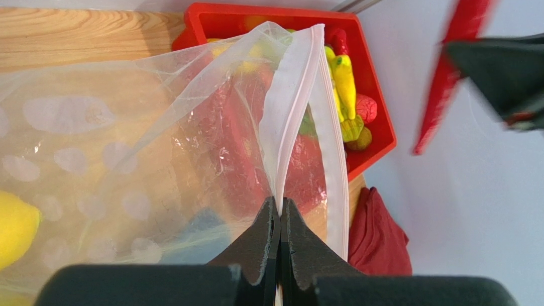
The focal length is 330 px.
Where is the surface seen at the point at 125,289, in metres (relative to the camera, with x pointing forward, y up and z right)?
(0.032, -0.013, -0.014)

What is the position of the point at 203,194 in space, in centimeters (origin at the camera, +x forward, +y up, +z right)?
(40.2, -5.1, -8.4)

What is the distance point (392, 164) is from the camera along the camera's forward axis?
2.407ft

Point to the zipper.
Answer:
(298, 104)

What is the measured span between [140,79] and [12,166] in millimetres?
161

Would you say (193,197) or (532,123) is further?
(193,197)

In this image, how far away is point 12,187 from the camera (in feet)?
0.95

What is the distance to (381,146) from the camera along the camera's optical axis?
649 millimetres

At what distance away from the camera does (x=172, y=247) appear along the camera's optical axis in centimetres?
33.0

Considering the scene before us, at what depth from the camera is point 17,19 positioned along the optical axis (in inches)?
12.80

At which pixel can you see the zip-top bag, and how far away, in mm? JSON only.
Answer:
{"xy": [99, 131], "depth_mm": 351}

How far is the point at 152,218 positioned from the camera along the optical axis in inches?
14.28

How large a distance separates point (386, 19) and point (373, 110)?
0.19m

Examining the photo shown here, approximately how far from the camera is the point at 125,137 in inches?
14.52

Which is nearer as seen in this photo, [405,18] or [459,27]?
[459,27]

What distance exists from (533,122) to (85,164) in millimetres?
421

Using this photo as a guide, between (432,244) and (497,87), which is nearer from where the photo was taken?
(497,87)

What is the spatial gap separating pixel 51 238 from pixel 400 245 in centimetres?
66.3

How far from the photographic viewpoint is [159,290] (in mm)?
32
